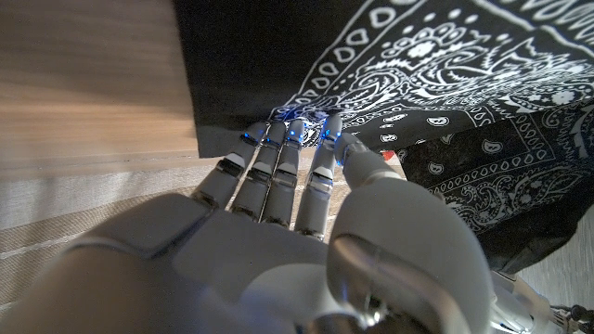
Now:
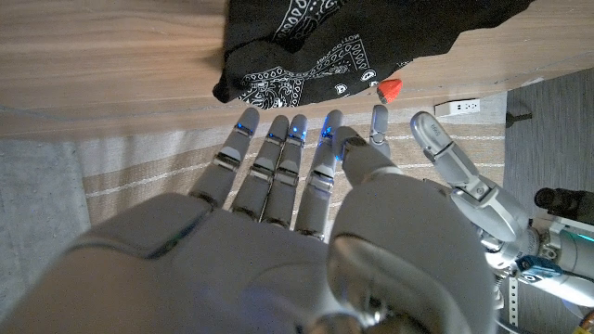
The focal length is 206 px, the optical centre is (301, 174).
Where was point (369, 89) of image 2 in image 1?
hidden
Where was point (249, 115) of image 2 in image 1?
moved
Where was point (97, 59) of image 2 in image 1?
out of view
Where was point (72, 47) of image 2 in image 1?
out of view
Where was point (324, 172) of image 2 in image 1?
moved
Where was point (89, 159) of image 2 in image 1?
out of view
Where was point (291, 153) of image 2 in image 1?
moved
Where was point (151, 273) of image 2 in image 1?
on the gripper
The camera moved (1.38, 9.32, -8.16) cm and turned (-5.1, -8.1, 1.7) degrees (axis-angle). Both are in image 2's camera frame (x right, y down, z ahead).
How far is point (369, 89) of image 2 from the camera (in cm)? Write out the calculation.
Same point in image 1: hidden, so can't triangulate
Estimated depth ≈ 47.0 cm
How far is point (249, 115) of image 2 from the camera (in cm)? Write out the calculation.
Same point in image 1: it moved, so can't triangulate
Estimated depth ≈ 13.5 cm
